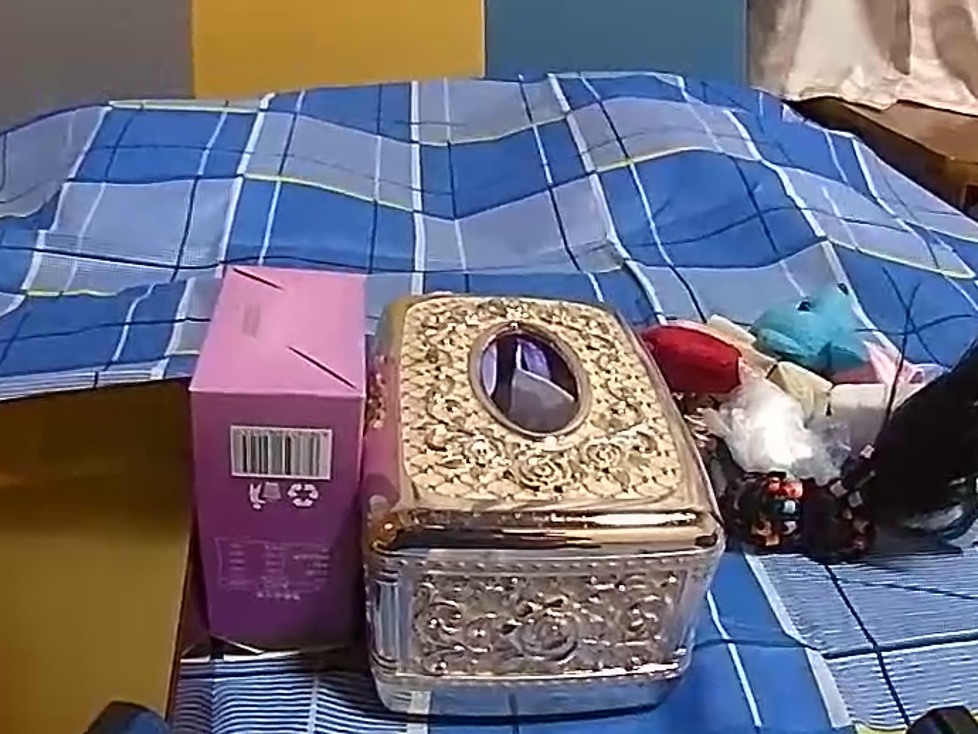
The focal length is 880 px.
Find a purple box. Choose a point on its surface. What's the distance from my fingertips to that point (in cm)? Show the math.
Where the fingertips would meet: at (541, 692), depth ≈ 12.9 cm
Purple box: at (285, 347), depth ≈ 29.7 cm
Ahead = object depth − fingertip depth = 29.7 − 12.9 = 16.8 cm
Right of the fingertips ≈ -8.9 cm
Down from the fingertips ≈ -7.3 cm
Straight-line distance = √(ahead² + right² + down²) = √(16.8² + (-8.9)² + (-7.3)²) = 20.4 cm
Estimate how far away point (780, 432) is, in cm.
44.6
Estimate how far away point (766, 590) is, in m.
0.403
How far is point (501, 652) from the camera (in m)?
0.303
